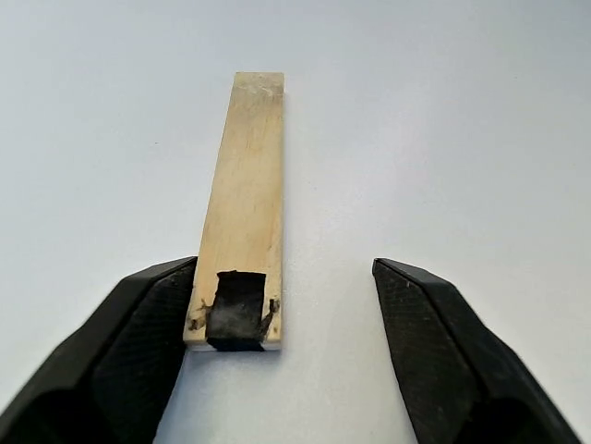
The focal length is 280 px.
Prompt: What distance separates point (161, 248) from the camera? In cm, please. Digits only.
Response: 11.4

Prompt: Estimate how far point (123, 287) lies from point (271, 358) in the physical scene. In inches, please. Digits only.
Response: 1.9

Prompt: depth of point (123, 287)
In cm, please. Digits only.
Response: 6.9

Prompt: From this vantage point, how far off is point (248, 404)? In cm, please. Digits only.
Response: 8.3

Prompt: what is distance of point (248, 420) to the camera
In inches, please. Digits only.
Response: 3.2

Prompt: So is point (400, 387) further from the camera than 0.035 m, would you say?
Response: yes

